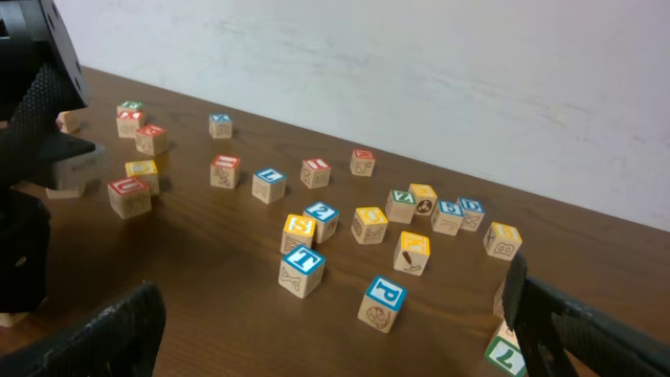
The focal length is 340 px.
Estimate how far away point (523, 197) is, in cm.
57.0
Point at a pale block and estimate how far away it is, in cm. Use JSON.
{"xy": [504, 241], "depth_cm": 40.3}
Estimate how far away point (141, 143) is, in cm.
46.2
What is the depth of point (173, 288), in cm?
29.2
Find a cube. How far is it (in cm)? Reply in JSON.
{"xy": [304, 262], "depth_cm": 30.2}
